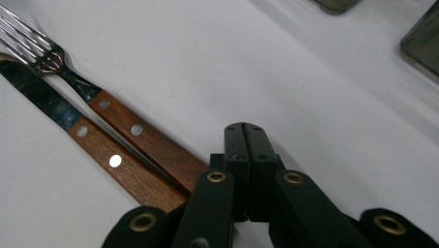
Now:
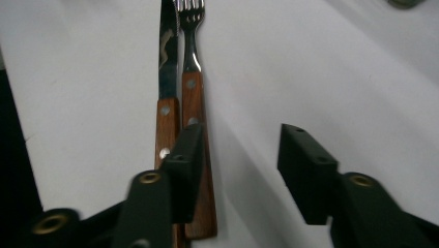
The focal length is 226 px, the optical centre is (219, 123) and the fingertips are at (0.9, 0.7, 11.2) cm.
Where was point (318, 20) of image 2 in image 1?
[249, 28]
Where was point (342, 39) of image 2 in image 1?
[274, 48]
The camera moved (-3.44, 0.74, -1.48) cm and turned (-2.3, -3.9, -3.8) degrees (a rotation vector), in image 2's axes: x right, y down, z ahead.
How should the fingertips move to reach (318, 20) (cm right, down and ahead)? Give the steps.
Match in image 1: (249, 28)
Lens distortion: small
Corrected for the turn = (249, 28) rotated by (2.3, 3.9, 3.8) degrees = (272, 19)
Disparity in x = 272 - 318 = -46 px
Pixels from centre = 272 - 219 = 53 px
Depth = (focal length * move right - pixels from centre * move ahead) / disparity = (226 * (-3.44) - 53 * (-1.48)) / (-46) = (-777.44 - (-78.44)) / (-46) = -699 / (-46) = 15.2 cm
Right of the camera ~ 6.7 cm
Down from the camera ~ -7.1 cm
From the fingertips = (right, down, depth) - fingertips = (6.7, -7.1, 15.2) - (0.9, 0.7, 11.2) = (5.8, -7.8, 4.0) cm
Between the fingers? no
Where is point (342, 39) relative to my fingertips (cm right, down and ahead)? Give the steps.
Match in image 1: (274, 48)
Lens distortion: small
Corrected for the turn = (274, 48) rotated by (2.3, 3.9, 3.8) degrees = (297, 41)
Disparity in x = 297 - 342 = -45 px
Pixels from centre = 297 - 219 = 78 px
Depth = (focal length * move right - pixels from centre * move ahead) / disparity = (226 * (-3.44) - 78 * (-1.48)) / (-45) = (-777.44 - (-115.44)) / (-45) = -662 / (-45) = 14.7 cm
Right of the camera = (x - centre x) * depth / focal length = (342 - 219) * 14.7 / 226 = 8.0 cm
Down from the camera = (y - centre y) * depth / focal length = (39 - 123) * 14.7 / 226 = -5.5 cm
From the fingertips = (right, down, depth) - fingertips = (8.0, -5.5, 14.7) - (0.9, 0.7, 11.2) = (7.1, -6.2, 3.5) cm
Between the fingers? no
